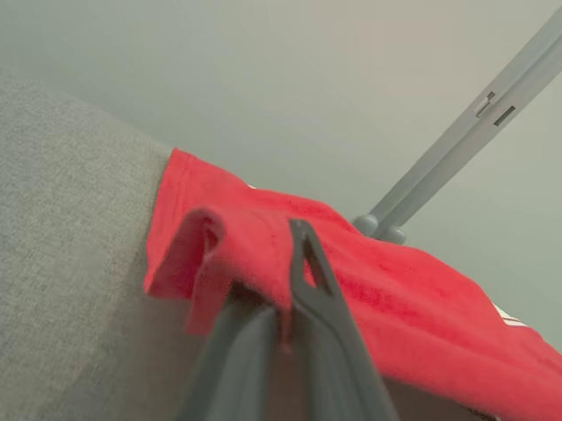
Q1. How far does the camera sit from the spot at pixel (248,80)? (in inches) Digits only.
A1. 22.6

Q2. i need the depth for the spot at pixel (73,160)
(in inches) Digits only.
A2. 9.8

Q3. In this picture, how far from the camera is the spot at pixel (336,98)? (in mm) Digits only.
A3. 587

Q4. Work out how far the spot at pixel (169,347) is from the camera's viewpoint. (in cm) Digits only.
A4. 19.4

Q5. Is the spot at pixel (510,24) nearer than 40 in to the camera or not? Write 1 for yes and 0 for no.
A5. 1

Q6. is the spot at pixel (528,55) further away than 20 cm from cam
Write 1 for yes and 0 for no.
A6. 1

